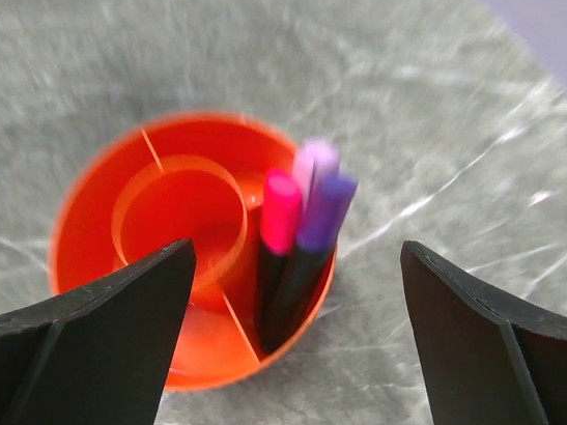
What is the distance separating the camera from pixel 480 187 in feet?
1.045

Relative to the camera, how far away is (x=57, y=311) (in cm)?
8.7

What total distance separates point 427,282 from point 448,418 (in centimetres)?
3.5

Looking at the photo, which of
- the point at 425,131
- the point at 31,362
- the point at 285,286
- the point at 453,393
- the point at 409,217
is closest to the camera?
the point at 31,362

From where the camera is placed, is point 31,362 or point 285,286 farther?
point 285,286

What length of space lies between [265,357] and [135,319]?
0.380 feet

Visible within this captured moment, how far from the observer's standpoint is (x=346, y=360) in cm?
27.8

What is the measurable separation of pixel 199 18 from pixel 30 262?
0.269m

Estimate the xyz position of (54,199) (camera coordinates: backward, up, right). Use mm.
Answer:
(-338, 11, -184)

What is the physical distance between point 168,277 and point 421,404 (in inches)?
8.40

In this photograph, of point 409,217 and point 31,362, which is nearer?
point 31,362

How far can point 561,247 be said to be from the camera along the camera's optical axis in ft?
0.972

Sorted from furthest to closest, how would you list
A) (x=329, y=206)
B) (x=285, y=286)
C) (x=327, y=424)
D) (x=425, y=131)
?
(x=425, y=131), (x=327, y=424), (x=285, y=286), (x=329, y=206)

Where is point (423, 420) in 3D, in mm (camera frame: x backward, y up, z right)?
(-261, -135, 91)

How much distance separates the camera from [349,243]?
1.011 ft

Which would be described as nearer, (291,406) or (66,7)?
(291,406)

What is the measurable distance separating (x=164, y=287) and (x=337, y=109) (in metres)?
0.268

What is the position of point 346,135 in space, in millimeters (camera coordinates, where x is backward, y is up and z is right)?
(-344, 66, 54)

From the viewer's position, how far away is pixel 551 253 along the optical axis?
0.295 m

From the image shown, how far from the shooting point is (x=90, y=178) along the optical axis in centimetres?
23.3

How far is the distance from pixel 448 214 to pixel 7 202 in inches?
13.84

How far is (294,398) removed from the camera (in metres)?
0.271

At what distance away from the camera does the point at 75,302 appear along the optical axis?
0.092 m
